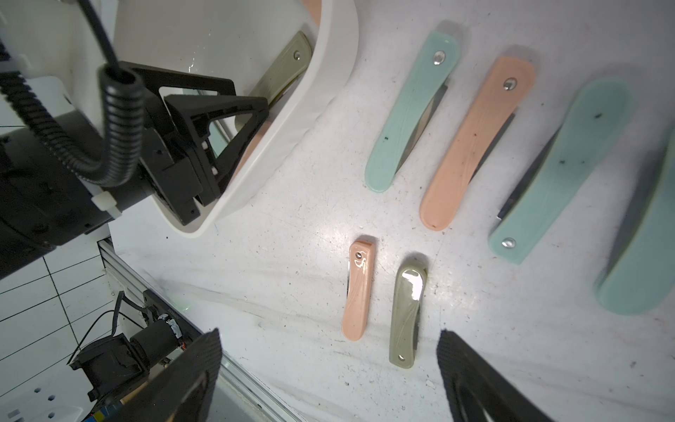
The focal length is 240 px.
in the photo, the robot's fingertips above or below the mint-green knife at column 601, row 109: below
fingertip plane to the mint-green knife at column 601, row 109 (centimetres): 5.8
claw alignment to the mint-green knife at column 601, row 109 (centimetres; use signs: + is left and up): -12.8, 7.8
